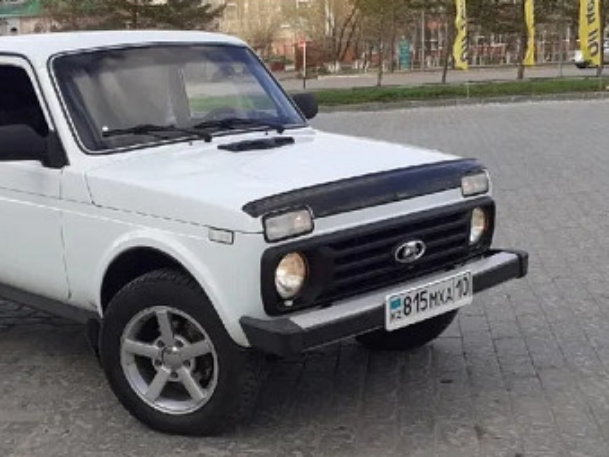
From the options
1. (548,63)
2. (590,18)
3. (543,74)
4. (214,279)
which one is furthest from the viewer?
(548,63)

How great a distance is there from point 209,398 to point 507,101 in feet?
85.6

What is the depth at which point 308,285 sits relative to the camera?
13.4 ft

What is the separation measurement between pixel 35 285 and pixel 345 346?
1927mm

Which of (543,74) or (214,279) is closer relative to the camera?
(214,279)

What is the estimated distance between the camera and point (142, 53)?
205 inches

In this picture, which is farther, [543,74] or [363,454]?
[543,74]

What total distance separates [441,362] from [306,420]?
1169mm

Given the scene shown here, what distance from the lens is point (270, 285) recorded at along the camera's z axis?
3.94m

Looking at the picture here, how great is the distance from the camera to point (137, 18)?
5515cm

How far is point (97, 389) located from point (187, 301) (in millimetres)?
1267

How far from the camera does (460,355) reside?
565 centimetres

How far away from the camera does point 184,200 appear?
4.10m

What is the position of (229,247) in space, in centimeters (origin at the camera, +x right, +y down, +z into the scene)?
(-32, 8, 396)

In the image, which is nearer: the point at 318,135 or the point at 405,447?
the point at 405,447

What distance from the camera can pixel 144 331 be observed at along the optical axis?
4.48 metres

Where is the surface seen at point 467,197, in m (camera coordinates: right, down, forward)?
(0.79, -0.15, 4.74)

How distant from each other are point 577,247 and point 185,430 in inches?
206

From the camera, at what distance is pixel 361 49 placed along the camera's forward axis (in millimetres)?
80437

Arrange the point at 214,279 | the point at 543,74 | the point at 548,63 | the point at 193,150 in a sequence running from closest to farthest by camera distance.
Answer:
the point at 214,279 < the point at 193,150 < the point at 543,74 < the point at 548,63

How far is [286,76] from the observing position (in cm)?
6273

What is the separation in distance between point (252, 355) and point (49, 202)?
1.31 metres

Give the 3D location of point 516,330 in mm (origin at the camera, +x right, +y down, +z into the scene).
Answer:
(1326, 643, 6142)
